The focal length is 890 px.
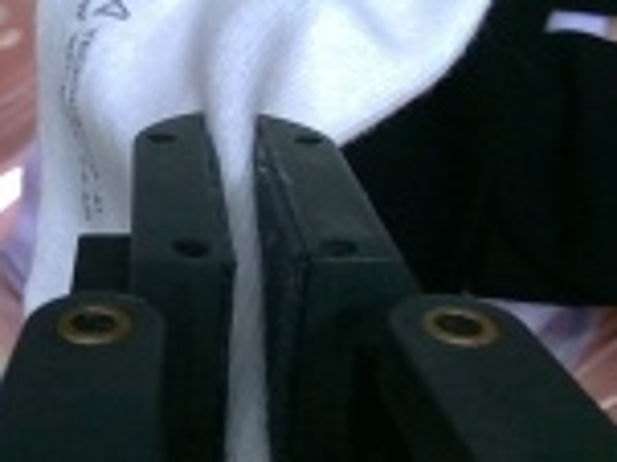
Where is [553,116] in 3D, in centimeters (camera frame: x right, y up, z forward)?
(7.1, 3.4, 27.5)

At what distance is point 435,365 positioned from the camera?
0.074m

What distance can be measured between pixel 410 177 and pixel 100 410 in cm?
21.4

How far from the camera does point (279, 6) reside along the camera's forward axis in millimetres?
124

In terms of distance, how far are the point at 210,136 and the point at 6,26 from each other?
0.591ft

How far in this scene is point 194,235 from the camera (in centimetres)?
8.7

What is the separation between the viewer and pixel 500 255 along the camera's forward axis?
0.865 feet

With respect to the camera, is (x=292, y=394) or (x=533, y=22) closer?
(x=292, y=394)

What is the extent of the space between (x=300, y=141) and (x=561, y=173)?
0.176 meters

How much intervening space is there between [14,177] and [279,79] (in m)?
0.185

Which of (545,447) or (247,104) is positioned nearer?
(545,447)

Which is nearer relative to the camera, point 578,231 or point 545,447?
point 545,447

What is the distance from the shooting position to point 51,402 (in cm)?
6.5

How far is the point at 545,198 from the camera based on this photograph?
0.267 metres

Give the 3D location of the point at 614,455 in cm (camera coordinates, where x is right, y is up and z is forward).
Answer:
(2.1, -1.5, 6.6)

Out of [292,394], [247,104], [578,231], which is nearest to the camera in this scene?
[292,394]

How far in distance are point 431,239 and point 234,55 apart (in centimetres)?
15.7

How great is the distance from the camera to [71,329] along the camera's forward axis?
2.94 inches

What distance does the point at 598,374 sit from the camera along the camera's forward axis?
27.6 cm

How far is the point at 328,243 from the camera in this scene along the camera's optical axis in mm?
87

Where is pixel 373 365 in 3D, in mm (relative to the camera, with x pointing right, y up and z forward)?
(6, -12, 84)

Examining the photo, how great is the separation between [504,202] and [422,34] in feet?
0.472

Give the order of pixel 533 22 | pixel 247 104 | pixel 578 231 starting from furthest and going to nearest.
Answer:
pixel 533 22
pixel 578 231
pixel 247 104
